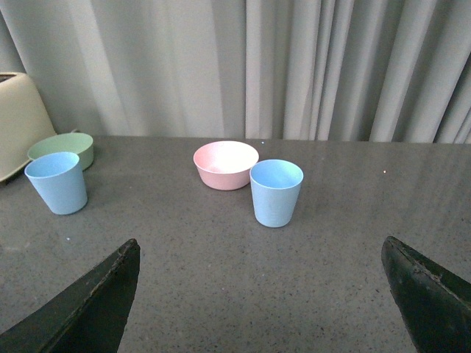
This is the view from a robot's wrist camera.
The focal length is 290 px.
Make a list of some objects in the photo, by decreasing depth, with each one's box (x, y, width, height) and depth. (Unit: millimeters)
green bowl: [27, 132, 66, 38]; 645 mm
beige toaster: [0, 73, 56, 109]; 605 mm
pink bowl: [194, 141, 65, 49]; 600 mm
white curtain: [0, 0, 471, 143]; 596 mm
light blue cup: [250, 160, 53, 67]; 470 mm
light blue cup: [25, 151, 63, 64]; 438 mm

